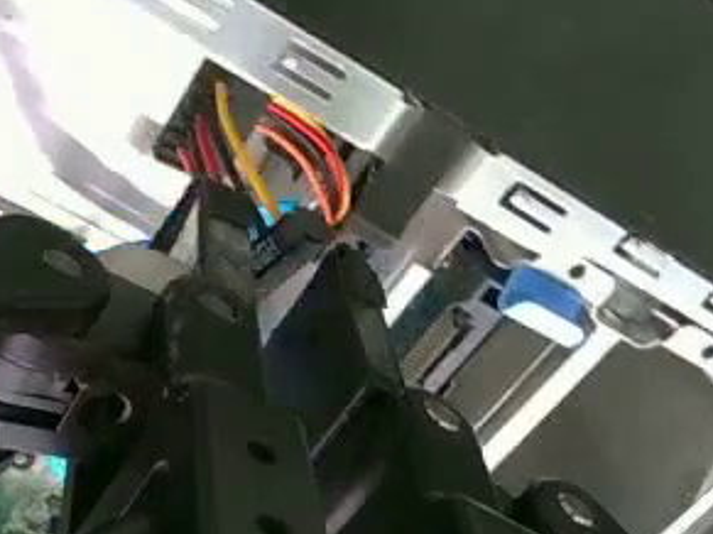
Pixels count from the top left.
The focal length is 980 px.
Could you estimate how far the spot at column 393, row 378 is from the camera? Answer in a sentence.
It's roughly 0.135 metres from the lens.
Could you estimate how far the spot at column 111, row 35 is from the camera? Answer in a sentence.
It's roughly 0.318 metres from the lens.
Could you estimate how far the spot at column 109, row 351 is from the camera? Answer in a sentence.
It's roughly 0.110 metres from the lens.
